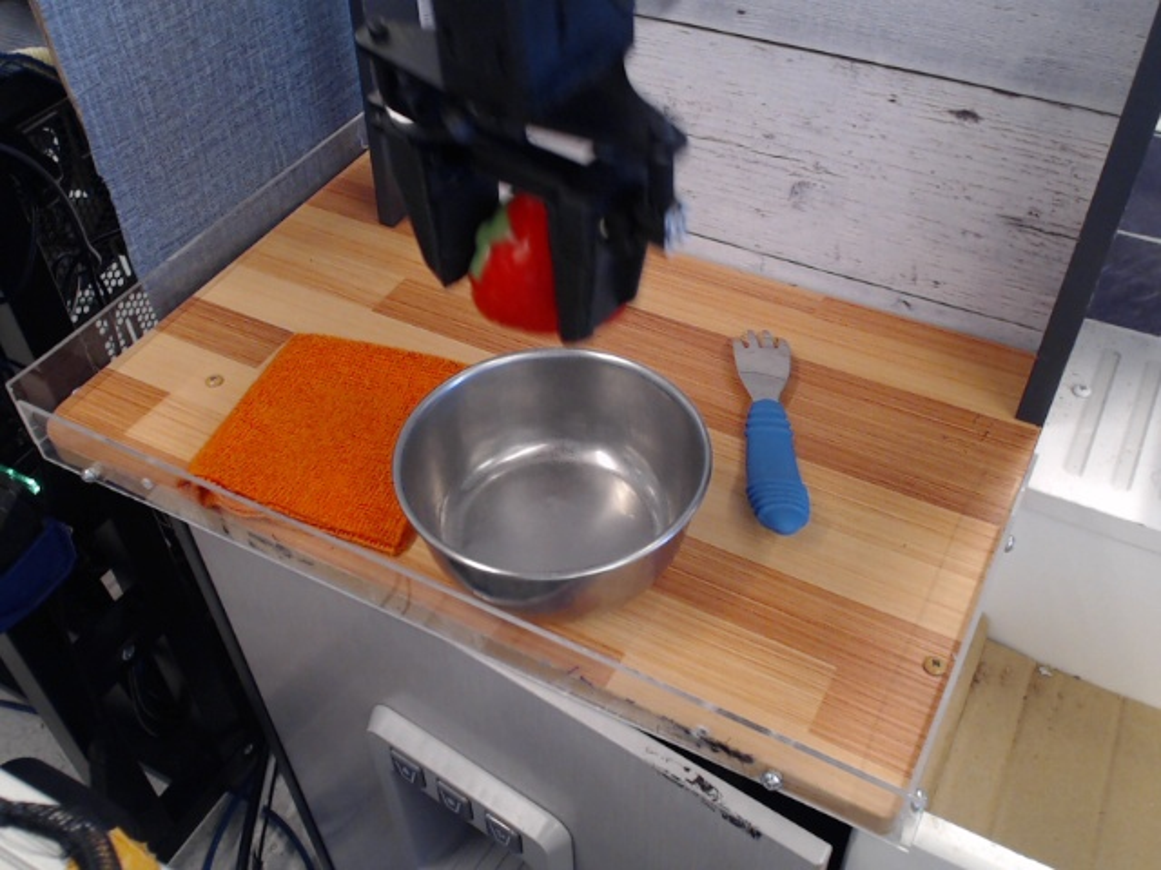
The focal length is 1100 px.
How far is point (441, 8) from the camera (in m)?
0.257
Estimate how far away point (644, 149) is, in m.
0.249
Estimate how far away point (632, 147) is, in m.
0.251
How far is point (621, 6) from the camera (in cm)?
27.4
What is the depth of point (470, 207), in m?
0.320
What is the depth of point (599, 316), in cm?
30.4
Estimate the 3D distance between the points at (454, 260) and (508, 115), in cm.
6.8
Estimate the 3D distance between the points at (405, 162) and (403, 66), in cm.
2.6
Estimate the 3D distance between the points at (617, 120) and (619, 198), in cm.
1.9
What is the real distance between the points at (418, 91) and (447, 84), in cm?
2.5
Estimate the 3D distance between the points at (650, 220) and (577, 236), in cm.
1.9
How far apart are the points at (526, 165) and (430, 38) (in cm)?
4.5
